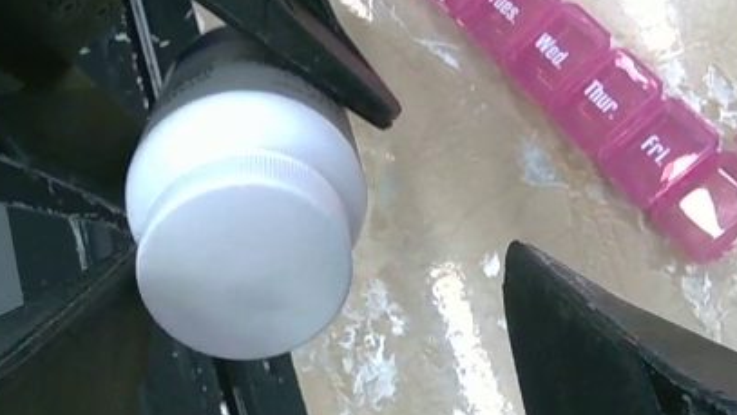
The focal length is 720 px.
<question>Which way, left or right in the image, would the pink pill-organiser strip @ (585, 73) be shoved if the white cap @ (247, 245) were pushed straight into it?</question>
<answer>right</answer>
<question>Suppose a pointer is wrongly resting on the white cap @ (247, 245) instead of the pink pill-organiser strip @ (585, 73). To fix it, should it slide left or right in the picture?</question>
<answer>right</answer>
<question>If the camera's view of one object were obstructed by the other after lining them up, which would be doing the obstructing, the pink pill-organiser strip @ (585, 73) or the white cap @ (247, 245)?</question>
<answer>the white cap</answer>
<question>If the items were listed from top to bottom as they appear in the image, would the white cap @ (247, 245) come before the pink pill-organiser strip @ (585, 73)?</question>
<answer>no</answer>
